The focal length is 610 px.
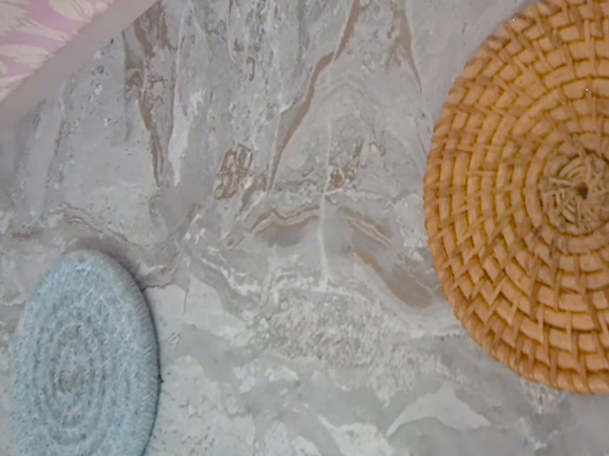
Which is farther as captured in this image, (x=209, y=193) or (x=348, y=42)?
(x=209, y=193)

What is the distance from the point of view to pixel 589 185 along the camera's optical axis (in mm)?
152

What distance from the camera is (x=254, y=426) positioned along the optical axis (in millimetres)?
247

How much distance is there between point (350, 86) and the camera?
0.739 ft

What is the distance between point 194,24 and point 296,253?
11.2 cm

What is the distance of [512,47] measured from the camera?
0.173 m

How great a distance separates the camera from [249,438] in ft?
0.816

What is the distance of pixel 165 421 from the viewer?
0.285 meters

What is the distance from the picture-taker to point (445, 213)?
0.186 m

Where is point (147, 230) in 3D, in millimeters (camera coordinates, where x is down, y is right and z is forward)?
(1, -62, 303)

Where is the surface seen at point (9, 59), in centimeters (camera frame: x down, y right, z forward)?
(-8.7, -14.9, 41.0)

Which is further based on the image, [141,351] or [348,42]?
[141,351]

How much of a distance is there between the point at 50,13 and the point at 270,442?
248 millimetres

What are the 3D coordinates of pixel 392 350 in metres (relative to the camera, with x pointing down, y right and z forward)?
(0.038, 0.029, 0.204)

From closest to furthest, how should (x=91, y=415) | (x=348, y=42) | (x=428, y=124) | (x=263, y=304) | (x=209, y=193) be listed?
(x=428, y=124), (x=348, y=42), (x=263, y=304), (x=209, y=193), (x=91, y=415)

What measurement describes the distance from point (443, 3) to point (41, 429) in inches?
10.28

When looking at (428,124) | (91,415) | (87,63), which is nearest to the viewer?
(428,124)

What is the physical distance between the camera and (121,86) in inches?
12.84

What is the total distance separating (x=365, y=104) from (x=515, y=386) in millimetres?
105

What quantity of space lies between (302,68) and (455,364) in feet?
0.393

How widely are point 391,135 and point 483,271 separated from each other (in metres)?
0.059

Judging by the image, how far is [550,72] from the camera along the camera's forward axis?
0.536 feet
